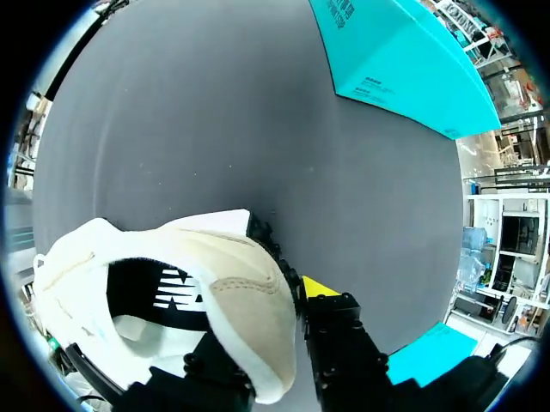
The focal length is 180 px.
> How far away from the viewer does pixel (411, 124) sit?
(A) 30 cm
(B) 14 cm
(C) 42 cm
(D) 21 cm
D
> Pixel (155, 102) — depth?
(A) 7 cm
(B) 14 cm
B
> please estimate depth for pixel (305, 348)
(A) 18 cm
(B) 12 cm
A
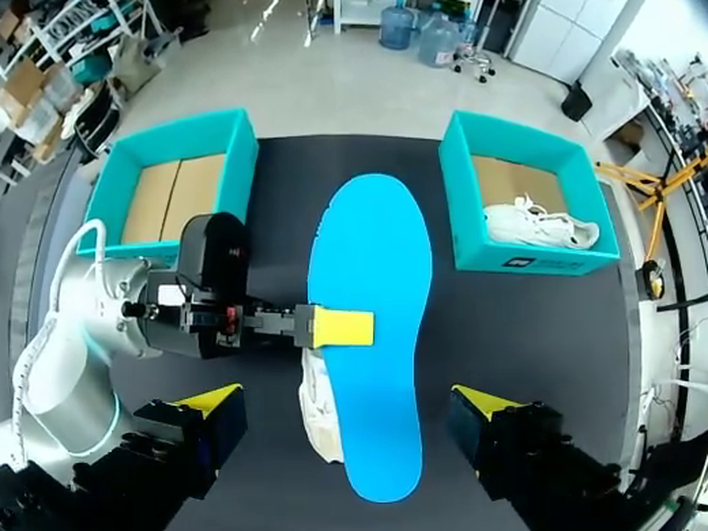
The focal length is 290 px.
> How far away from the viewer does pixel (448, 225) sit?
(A) 110 cm
(B) 56 cm
(C) 216 cm
(D) 422 cm
B
> Pixel (459, 316) — depth?
(A) 51 cm
(B) 90 cm
A
> please estimate depth for pixel (439, 180)
(A) 60 cm
(B) 13 cm
(C) 28 cm
A
